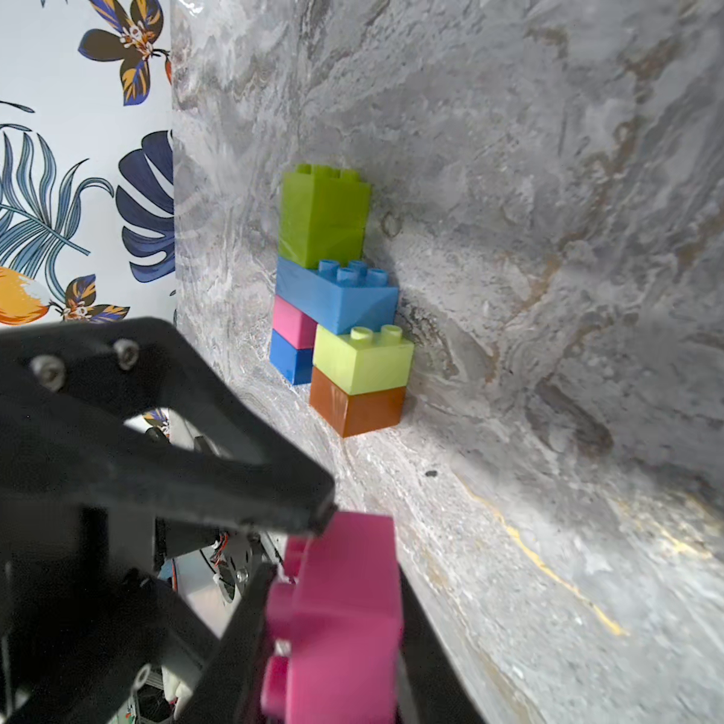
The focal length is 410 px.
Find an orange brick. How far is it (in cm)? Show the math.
Position in the image: (355, 413)
Edge pixels: (310, 398), (400, 417)
Size in the image = sqrt((400 - 310)**2 + (417 - 398)**2) = 92 px
Physical size ~ 4.2 cm
Distance = focal length * physical size / size in the image = 410 * 4.2 / 92 = 18.7 cm
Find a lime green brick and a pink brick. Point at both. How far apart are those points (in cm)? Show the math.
Lime green brick: pixel (363, 360), depth ~ 16.2 cm
Pink brick: pixel (335, 614), depth ~ 7.2 cm
Gap across the image ~ 4.3 cm
Depth gap = 16.2 - 7.2 = 9.0 cm
Total distance = sqrt(gap across the image**2 + depth gap**2) = sqrt(4.3**2 + 9.0**2) = 10.0 cm
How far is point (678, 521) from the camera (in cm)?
9.9
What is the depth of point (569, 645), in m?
0.12
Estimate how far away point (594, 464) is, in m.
0.12
